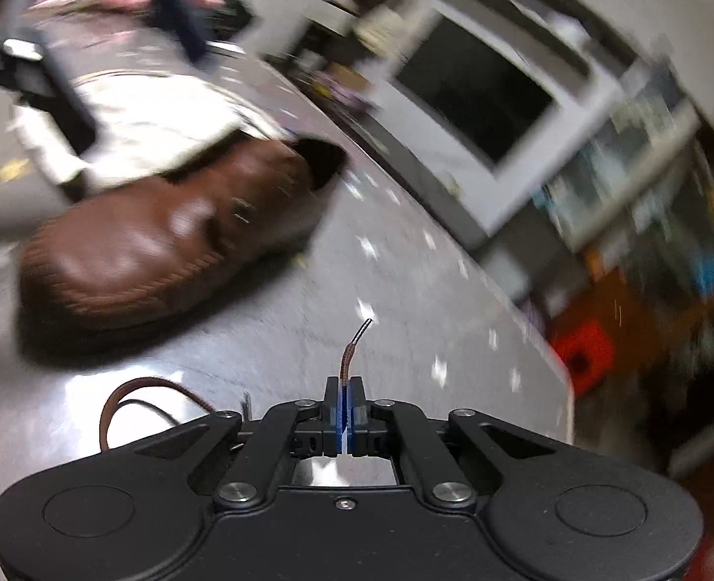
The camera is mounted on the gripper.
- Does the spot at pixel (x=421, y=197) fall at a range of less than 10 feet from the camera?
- yes
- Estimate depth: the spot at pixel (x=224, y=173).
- 0.6 feet
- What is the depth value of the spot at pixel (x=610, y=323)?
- 6.2 feet
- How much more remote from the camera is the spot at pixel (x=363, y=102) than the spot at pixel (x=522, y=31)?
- 2.0 feet
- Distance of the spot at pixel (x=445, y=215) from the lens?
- 6.3 feet
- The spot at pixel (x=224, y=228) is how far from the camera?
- 0.6 feet
